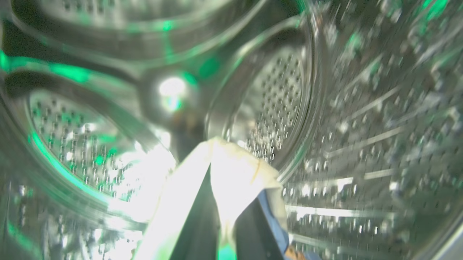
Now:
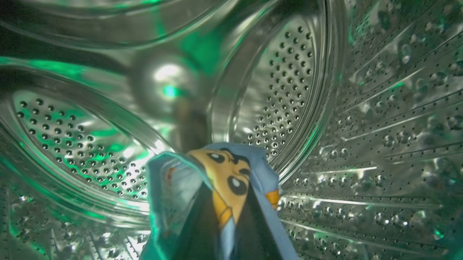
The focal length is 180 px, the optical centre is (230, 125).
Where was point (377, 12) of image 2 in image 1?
[352, 48]
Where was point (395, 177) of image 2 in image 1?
[368, 190]
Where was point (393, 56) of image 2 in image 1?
[364, 86]
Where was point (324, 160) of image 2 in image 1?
[309, 173]
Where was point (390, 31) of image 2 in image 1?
[363, 64]
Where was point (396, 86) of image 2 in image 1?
[368, 110]
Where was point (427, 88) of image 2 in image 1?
[391, 112]
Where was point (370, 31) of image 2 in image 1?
[348, 63]
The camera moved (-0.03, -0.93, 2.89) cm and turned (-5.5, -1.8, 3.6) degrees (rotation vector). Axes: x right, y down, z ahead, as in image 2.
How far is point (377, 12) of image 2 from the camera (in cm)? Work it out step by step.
Match in image 1: (352, 48)
Lens distortion: too large to triangulate
Depth ≈ 20.7 cm
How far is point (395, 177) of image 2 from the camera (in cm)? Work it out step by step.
Match in image 1: (368, 190)
Lens distortion: too large to triangulate
Depth ≈ 19.5 cm
